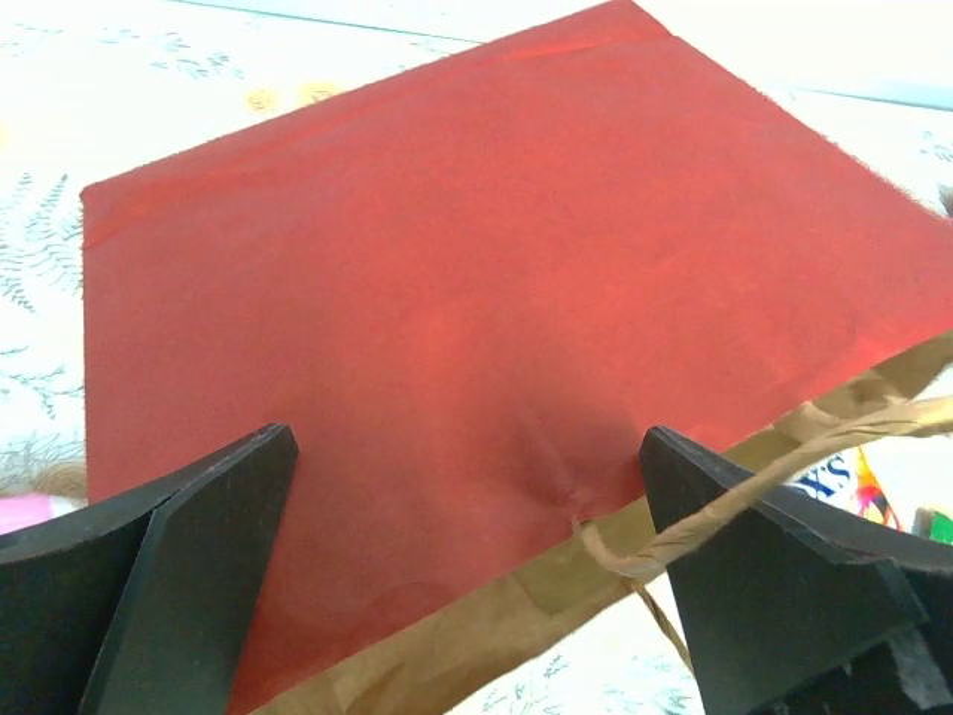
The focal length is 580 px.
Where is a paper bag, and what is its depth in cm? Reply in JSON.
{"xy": [554, 242], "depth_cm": 19.5}
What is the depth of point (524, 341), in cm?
17.4
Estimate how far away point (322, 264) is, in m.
0.195
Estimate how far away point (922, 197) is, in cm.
48.0
